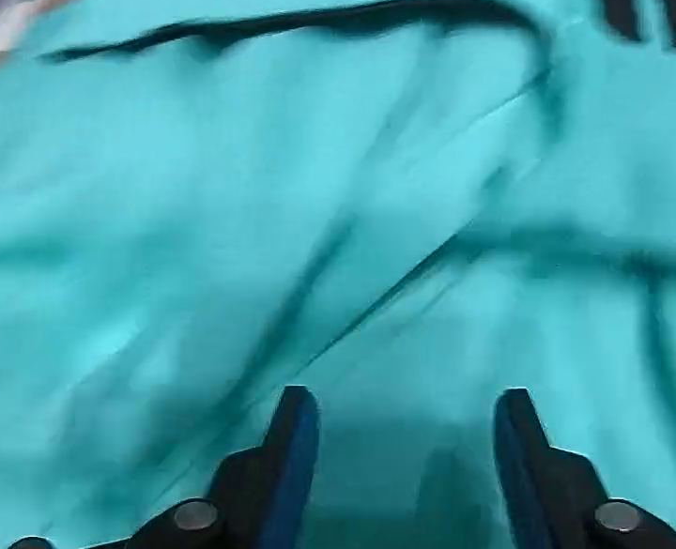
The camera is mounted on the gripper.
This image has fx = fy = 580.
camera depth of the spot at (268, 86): 194 mm.
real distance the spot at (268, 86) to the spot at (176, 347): 93 mm.
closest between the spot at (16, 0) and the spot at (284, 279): The spot at (284, 279).
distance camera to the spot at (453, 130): 154 mm.
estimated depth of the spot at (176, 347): 174 mm.
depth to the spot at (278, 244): 168 mm.
